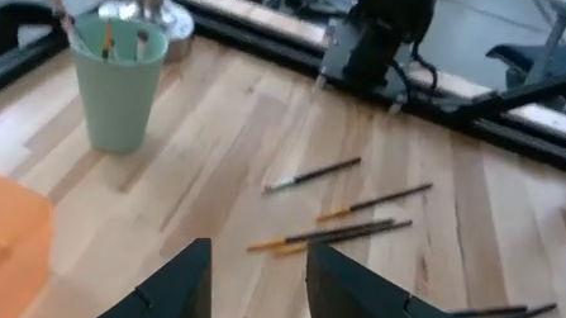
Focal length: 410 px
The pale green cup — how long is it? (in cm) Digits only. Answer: 12.2
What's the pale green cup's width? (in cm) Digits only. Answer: 6.5
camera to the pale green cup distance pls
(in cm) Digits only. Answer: 33.8
